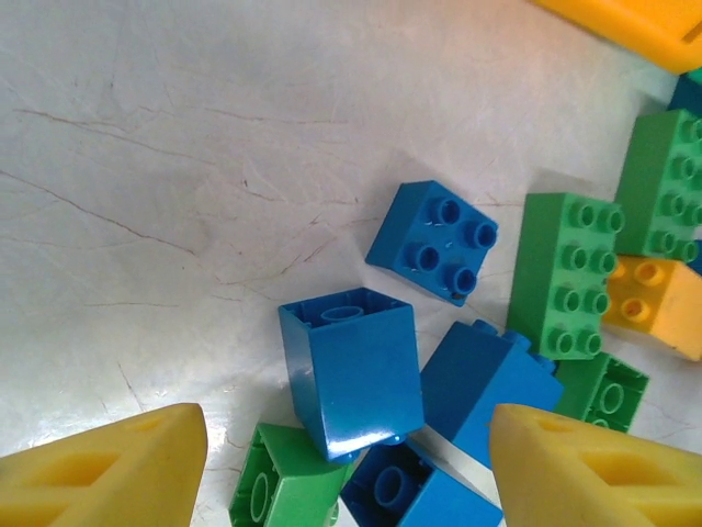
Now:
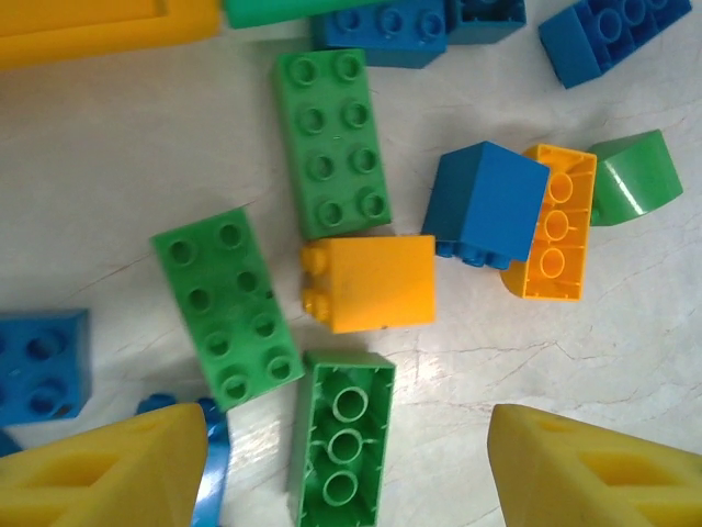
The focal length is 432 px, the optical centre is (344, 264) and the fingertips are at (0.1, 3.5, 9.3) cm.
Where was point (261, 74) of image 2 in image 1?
[632, 115]
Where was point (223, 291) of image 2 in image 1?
[591, 261]
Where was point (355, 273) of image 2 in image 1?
[680, 294]
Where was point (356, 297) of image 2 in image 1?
[673, 313]
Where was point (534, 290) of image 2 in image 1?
out of view
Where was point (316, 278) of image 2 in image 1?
[647, 286]
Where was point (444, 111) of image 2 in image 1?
out of view
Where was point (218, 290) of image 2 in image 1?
[589, 258]
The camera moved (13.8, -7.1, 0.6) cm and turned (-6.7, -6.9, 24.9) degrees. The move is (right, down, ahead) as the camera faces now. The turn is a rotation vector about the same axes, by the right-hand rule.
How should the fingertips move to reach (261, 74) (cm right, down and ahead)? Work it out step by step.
In image 1: (632, 115)
Lens distortion: small
With the camera's turn undone = (632, 115) rotated by (6.7, 6.9, -24.9) degrees = (617, -99)
Parallax in x = 617 - 261 = 356 px
Pixels from centre = 617 - 344 = 273 px
Depth = (focal length * move right - pixels from centre * move ahead) / parallax = (432 * 13.8 - 273 * 0.6) / 356 = (5961.6 - 163.8) / 356 = 5797.8 / 356 = 16.3 cm
Right of the camera = (x - centre x) * depth / focal length = (261 - 344) * 16.3 / 432 = -3.1 cm
Down from the camera = (y - centre y) * depth / focal length = (74 - 264) * 16.3 / 432 = -7.2 cm
Offset = (right, down, depth) - fingertips = (-3.1, -7.2, 16.3) - (0.1, 3.5, 9.3) = (-3.2, -10.7, 7.0) cm
Would the fingertips close on that exact spot? no
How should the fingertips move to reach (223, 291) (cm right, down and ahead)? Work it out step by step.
In image 1: (591, 261)
Lens distortion: small
With the camera's turn undone = (591, 261) rotated by (6.7, 6.9, -24.9) degrees = (632, 82)
Parallax in x = 632 - 223 = 409 px
Pixels from centre = 632 - 344 = 288 px
Depth = (focal length * move right - pixels from centre * move ahead) / parallax = (432 * 13.8 - 288 * 0.6) / 409 = (5961.6 - 172.8) / 409 = 5788.8 / 409 = 14.2 cm
Right of the camera = (x - centre x) * depth / focal length = (223 - 344) * 14.2 / 432 = -4.0 cm
Down from the camera = (y - centre y) * depth / focal length = (291 - 264) * 14.2 / 432 = 0.9 cm
Offset = (right, down, depth) - fingertips = (-4.0, 0.9, 14.2) - (0.1, 3.5, 9.3) = (-4.1, -2.6, 4.9) cm
Would the fingertips close on that exact spot? no
